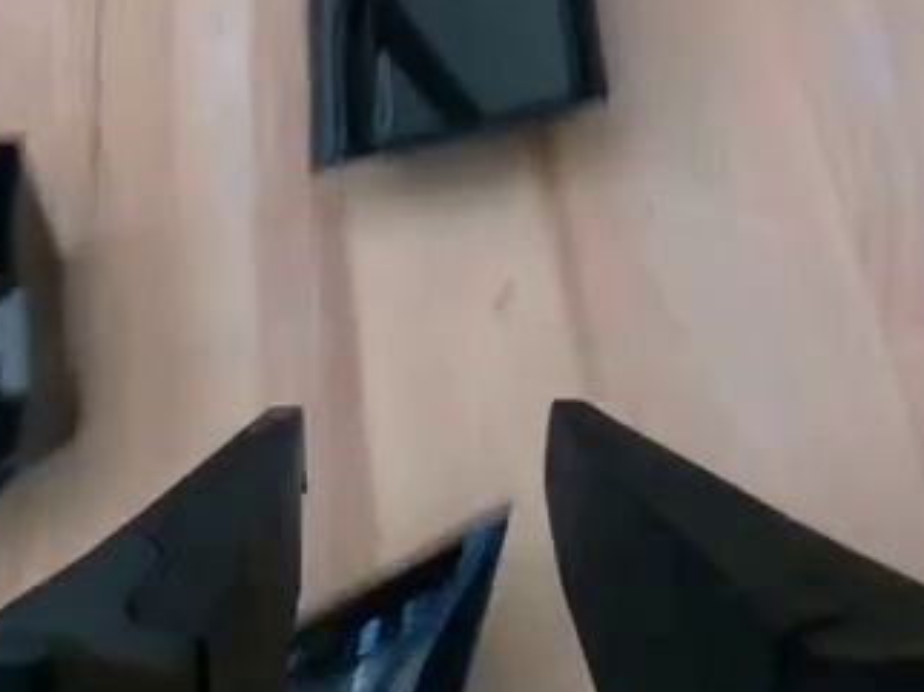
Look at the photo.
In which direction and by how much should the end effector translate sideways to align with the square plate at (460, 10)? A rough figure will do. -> 2 cm to the right.
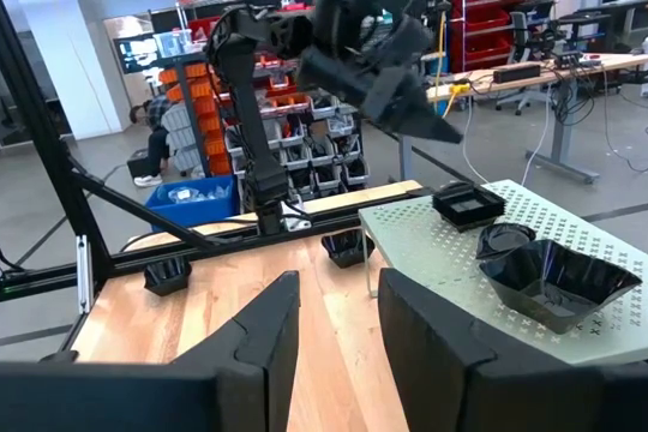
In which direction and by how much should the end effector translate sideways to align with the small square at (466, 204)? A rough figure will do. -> 19 cm to the right.
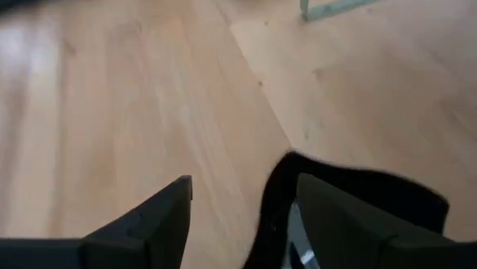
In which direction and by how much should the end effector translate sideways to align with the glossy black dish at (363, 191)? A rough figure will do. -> 8 cm to the right.
